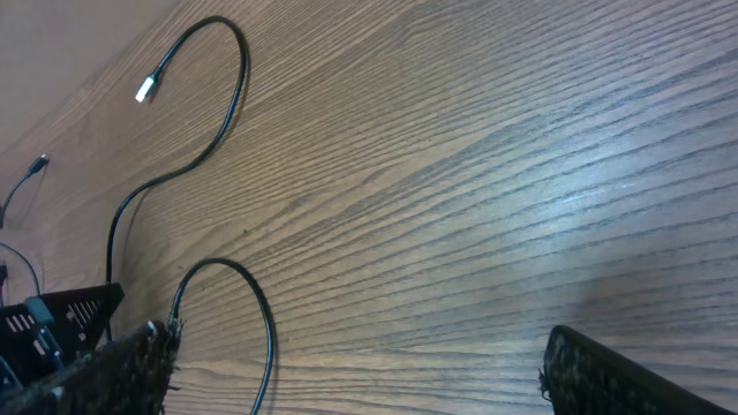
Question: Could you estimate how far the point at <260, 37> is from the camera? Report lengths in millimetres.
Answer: ~334 mm

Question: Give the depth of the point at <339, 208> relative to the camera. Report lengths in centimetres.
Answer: ~27.7 cm

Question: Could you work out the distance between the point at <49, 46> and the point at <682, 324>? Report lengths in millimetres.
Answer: ~633 mm

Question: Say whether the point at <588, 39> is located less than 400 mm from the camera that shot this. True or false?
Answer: true

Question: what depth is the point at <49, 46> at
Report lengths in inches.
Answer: ~17.2 in

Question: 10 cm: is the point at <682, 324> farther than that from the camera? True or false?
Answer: true

